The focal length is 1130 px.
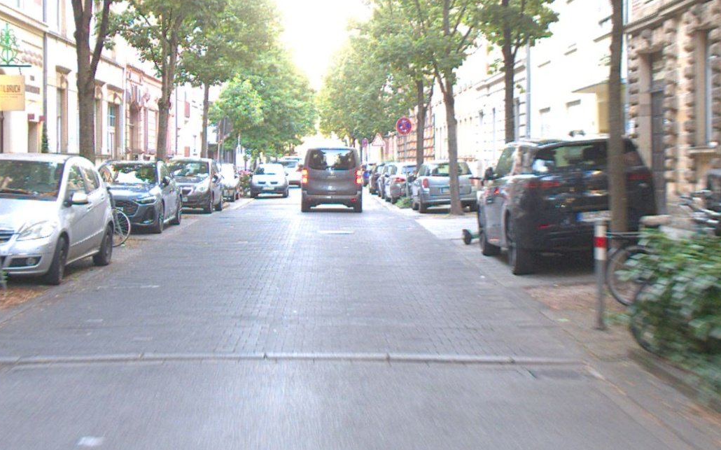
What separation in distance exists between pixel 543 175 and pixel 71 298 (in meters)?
6.15

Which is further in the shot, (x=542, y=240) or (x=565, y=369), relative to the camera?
(x=542, y=240)

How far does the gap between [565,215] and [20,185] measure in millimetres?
7183

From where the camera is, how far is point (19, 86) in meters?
26.1

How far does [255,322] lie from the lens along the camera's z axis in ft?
36.9

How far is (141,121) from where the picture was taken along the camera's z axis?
47.7 metres

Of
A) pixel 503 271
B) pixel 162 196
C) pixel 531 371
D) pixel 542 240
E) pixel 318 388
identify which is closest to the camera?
pixel 318 388

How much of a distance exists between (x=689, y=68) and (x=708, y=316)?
13.9 metres

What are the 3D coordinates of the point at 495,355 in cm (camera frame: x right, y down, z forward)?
(115, 106, 974)

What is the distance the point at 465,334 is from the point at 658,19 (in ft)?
46.6

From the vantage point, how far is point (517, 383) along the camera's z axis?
8447 mm

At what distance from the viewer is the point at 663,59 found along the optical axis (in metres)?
24.9

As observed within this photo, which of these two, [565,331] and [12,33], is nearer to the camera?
[565,331]

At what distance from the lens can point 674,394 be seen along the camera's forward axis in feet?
26.3

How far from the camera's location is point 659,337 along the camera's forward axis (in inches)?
352

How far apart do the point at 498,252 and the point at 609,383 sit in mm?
9889

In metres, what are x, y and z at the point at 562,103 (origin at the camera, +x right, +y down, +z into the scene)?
(5.93, -3.41, 33.28)

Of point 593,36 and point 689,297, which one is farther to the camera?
point 593,36

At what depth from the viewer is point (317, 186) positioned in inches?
1309

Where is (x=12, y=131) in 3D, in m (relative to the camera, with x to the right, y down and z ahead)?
(-8.95, -2.27, 28.71)

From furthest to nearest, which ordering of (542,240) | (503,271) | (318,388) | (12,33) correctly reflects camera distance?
(12,33), (503,271), (542,240), (318,388)

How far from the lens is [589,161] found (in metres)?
16.5

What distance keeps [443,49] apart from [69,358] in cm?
2136
